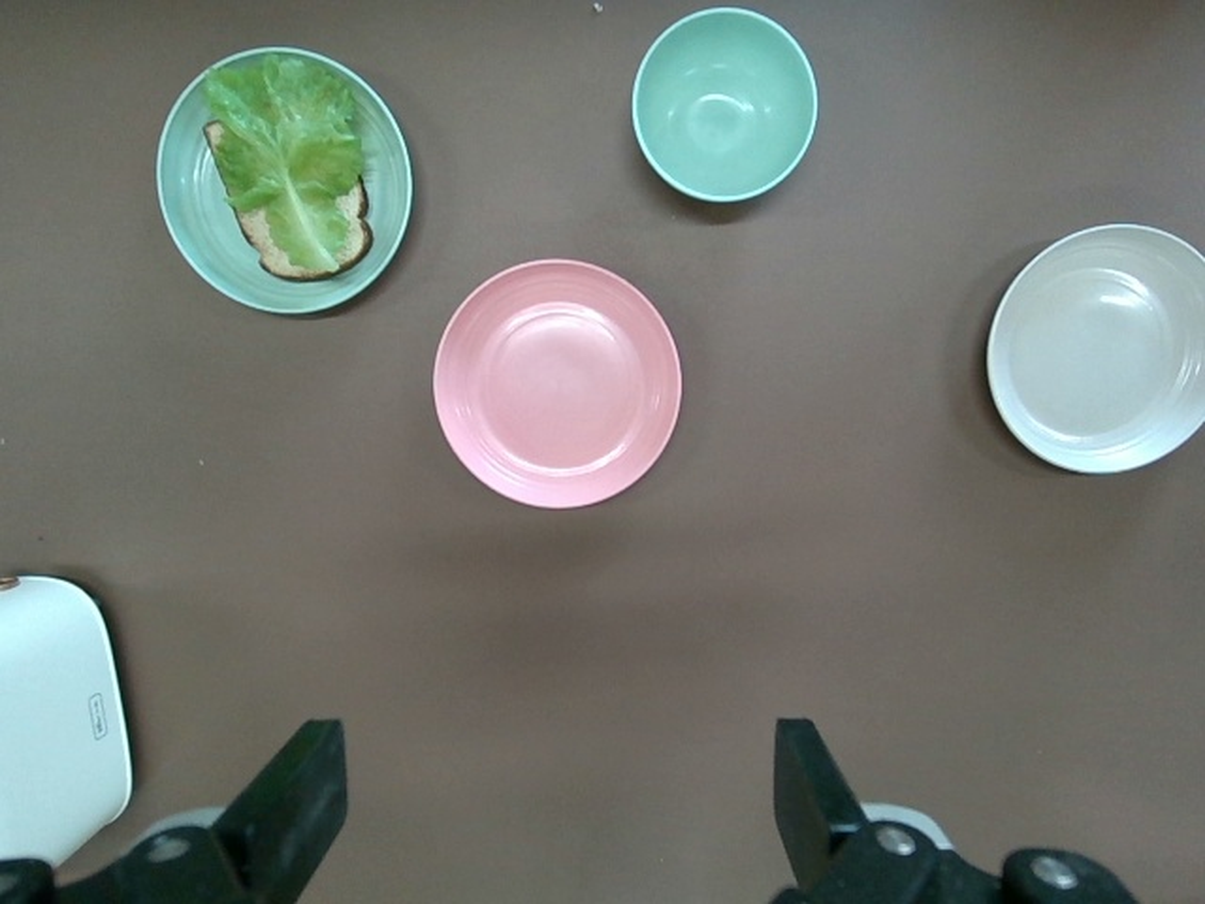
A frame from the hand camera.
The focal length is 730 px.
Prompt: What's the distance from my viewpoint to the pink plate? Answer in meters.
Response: 0.604

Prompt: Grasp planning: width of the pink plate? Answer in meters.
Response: 0.198

